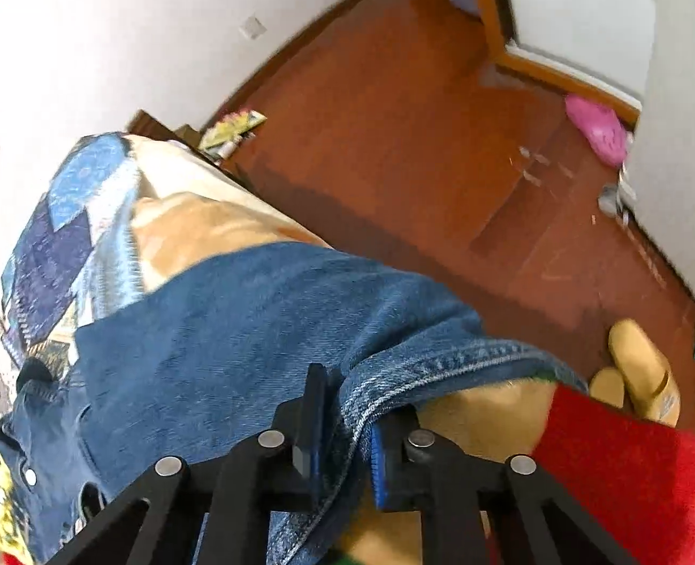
Q: Distance of the spot at pixel (x=535, y=173) from the lens?
A) 66.5 centimeters
B) 34.0 centimeters
C) 17.4 centimeters
D) 8.9 centimeters
A: A
Q: Who's farther from the camera here, the spot at pixel (x=268, y=451) or the spot at pixel (x=334, y=93)?
A) the spot at pixel (x=268, y=451)
B) the spot at pixel (x=334, y=93)
A: B
Q: I need to know which is nearer the camera, the spot at pixel (x=415, y=125) or the spot at pixel (x=70, y=303).
A) the spot at pixel (x=70, y=303)
B) the spot at pixel (x=415, y=125)
A: A
Q: From the camera's point of view, is the spot at pixel (x=104, y=314) more than 30 centimeters away?
A) No
B) Yes
A: A
